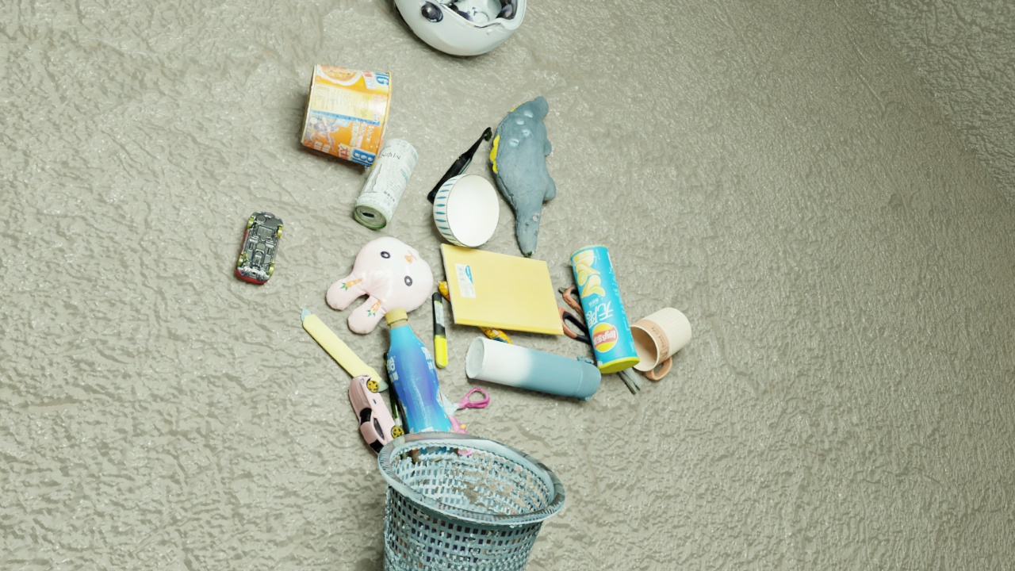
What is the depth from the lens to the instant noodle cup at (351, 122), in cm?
110.0
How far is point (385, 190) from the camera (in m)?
1.106
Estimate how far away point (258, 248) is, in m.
0.989
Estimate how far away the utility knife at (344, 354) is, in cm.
101.4
